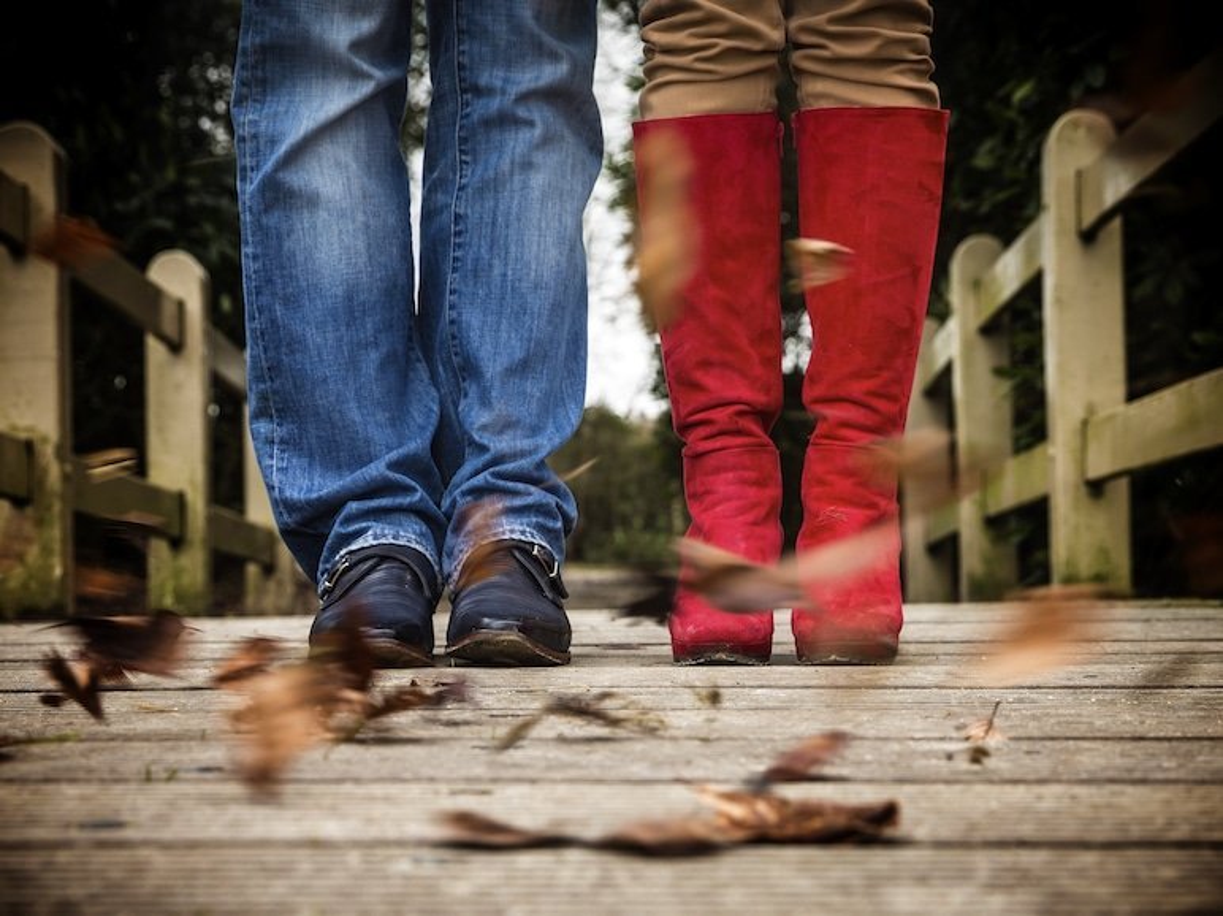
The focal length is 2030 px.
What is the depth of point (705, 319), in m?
1.57
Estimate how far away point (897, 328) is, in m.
1.55
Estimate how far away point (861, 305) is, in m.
1.54
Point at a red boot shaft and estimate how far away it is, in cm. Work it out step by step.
Location: (864, 346)
Edges: (845, 660), (878, 108)
Apparent size = √((878 - 845)² + (660 - 108)²) = 553 px
Physical size ≈ 42.0 cm
Depth = focal length × physical size / apparent size = 2030 × 42.0 / 553 = 154.2 cm
